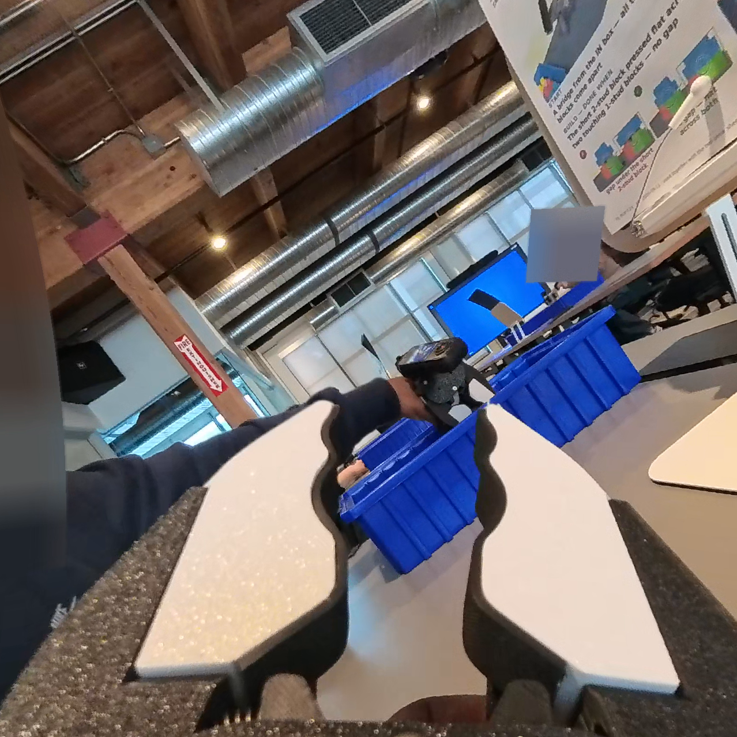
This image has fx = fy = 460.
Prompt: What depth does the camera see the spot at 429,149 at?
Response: 5.24 meters

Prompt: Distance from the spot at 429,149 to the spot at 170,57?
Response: 2.75 meters

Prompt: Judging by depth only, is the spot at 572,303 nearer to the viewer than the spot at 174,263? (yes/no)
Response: Yes

